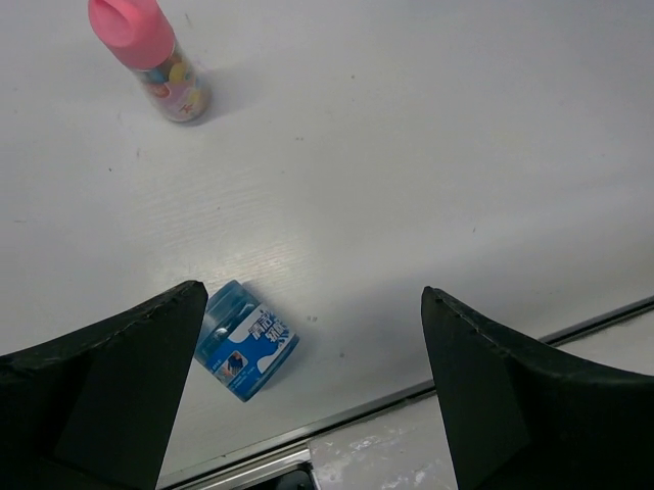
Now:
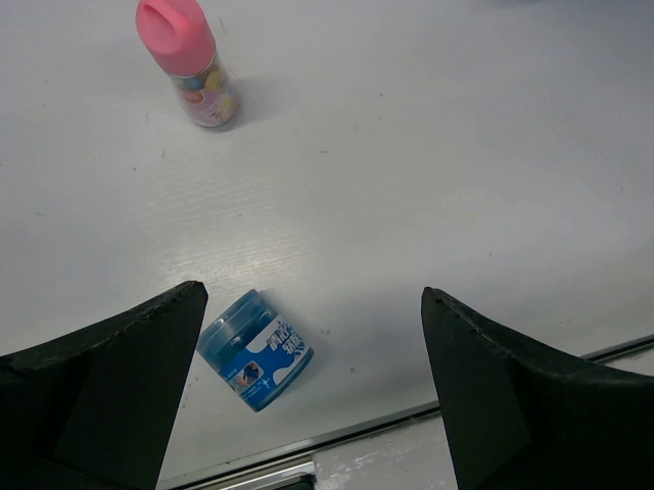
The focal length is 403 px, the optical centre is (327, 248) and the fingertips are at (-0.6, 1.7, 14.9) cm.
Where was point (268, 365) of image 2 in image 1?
[251, 354]
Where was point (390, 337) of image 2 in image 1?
[380, 320]
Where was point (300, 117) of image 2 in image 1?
[273, 106]
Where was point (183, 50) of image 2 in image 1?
[139, 41]
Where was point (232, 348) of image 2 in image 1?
[216, 340]
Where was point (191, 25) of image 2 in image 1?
[144, 14]
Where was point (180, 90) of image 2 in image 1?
[145, 85]
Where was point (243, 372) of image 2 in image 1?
[227, 362]
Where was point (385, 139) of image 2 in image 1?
[361, 122]
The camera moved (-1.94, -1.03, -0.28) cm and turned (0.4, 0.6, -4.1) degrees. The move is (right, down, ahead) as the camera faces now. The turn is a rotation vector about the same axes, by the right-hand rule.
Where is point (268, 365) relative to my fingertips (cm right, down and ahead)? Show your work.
In image 1: (251, 354)
Lens distortion: small
With the camera's turn undone = (251, 354) rotated by (-0.4, -0.6, 4.1) degrees = (239, 351)
Shift in x = 239 - 268 = -29 px
Pixels from centre = 239 - 327 = -88 px
Depth = (focal length × move right - pixels from centre × move ahead) / shift = (403 × (-1.94) - (-88) × (-0.28)) / (-29) = (-781.82 - 24.64) / (-29) = -806.46 / (-29) = 27.8 cm
Right of the camera = (x - centre x) × depth / focal length = (268 - 327) × 27.8 / 403 = -4.1 cm
Down from the camera = (y - centre y) × depth / focal length = (365 - 248) × 27.8 / 403 = 8.1 cm
Offset = (right, down, depth) - fingertips = (-4.1, 8.1, 27.8) - (-0.6, 1.7, 14.9) = (-3.5, 6.4, 12.9) cm
Would the fingertips close on that exact spot? no
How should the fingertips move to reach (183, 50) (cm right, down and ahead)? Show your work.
In image 1: (139, 41)
Lens distortion: small
With the camera's turn undone = (139, 41) rotated by (-0.4, -0.6, 4.1) degrees = (150, 31)
Shift in x = 150 - 183 = -33 px
Pixels from centre = 150 - 327 = -177 px
Depth = (focal length × move right - pixels from centre × move ahead) / shift = (403 × (-1.94) - (-177) × (-0.28)) / (-33) = (-781.82 - 49.56) / (-33) = -831.38 / (-33) = 25.2 cm
Right of the camera ≈ -9.1 cm
Down from the camera ≈ -12.6 cm
Offset = (right, down, depth) - fingertips = (-9.1, -12.6, 25.2) - (-0.6, 1.7, 14.9) = (-8.5, -14.3, 10.3) cm
Would the fingertips close on that exact spot? no
